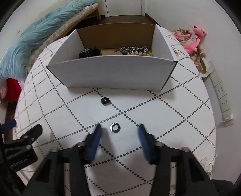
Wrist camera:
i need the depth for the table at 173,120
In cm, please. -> 12.6 cm
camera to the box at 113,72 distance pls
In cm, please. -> 11.5 cm
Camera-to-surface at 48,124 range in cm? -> 14.0 cm
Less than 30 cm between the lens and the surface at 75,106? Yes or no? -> yes
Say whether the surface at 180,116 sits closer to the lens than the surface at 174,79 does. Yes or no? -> yes
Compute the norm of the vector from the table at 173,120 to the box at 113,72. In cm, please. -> 11.4 cm
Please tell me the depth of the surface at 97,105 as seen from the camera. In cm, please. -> 14.7 cm
